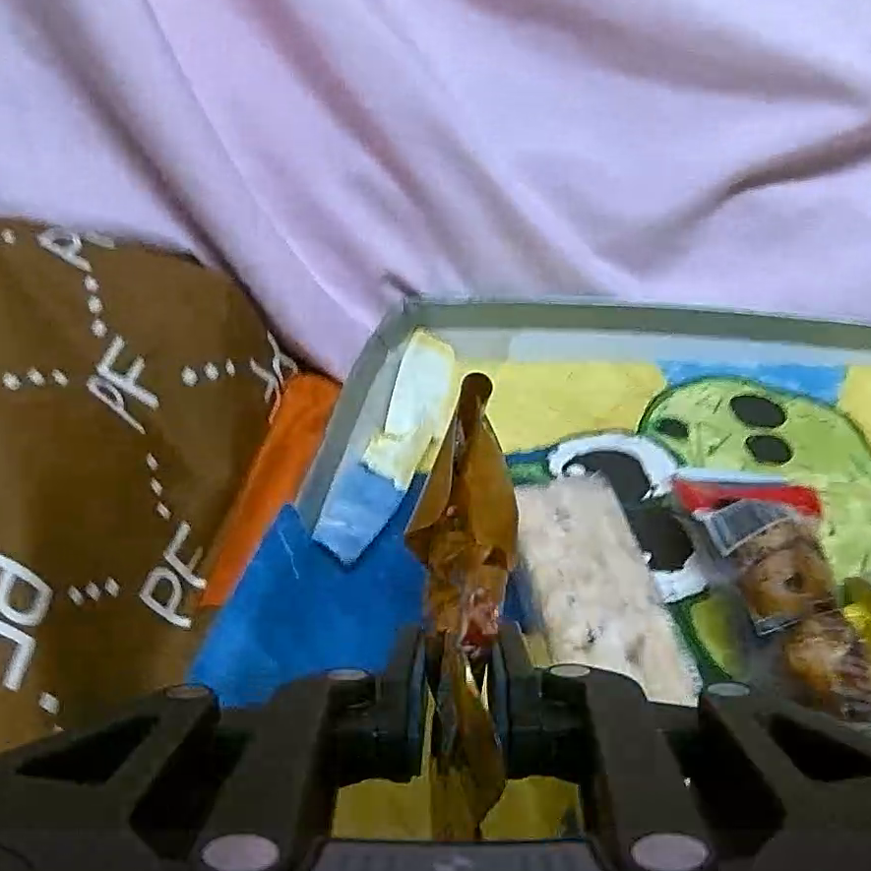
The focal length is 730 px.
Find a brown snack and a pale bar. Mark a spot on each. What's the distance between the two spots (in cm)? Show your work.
Brown snack: at (786, 571), depth ≈ 19.3 cm
Pale bar: at (599, 581), depth ≈ 19.7 cm
Gap across the image ≈ 5.5 cm
Depth gap = 19.7 - 19.3 = 0.4 cm
Total distance = √(gap across the image² + depth gap²) = √(5.5² + 0.4²) = 5.5 cm
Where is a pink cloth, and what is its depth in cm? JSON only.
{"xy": [452, 59], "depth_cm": 28.0}
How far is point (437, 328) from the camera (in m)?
0.323
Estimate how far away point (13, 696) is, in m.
0.156
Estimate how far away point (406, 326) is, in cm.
31.5
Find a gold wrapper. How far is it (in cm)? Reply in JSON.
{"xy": [466, 531], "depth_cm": 14.3}
